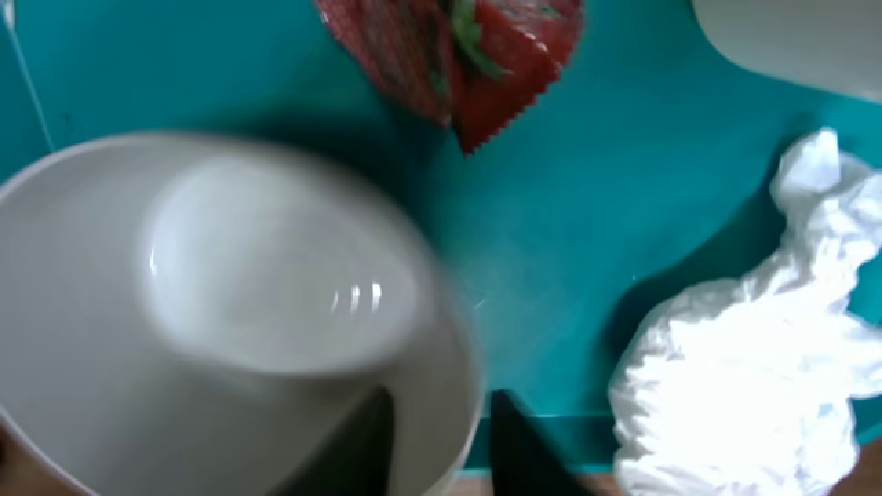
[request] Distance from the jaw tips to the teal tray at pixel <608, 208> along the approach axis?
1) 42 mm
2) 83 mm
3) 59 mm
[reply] 3
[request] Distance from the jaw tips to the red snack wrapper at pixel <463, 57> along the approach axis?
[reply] 12 mm
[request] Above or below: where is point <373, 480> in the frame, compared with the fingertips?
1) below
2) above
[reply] 1
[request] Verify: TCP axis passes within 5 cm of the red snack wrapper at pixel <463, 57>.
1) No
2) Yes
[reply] 1
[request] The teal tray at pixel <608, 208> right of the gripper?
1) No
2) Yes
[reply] 2
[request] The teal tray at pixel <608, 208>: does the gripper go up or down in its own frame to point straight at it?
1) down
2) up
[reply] 2
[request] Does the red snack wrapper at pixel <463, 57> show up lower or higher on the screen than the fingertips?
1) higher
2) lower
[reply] 1
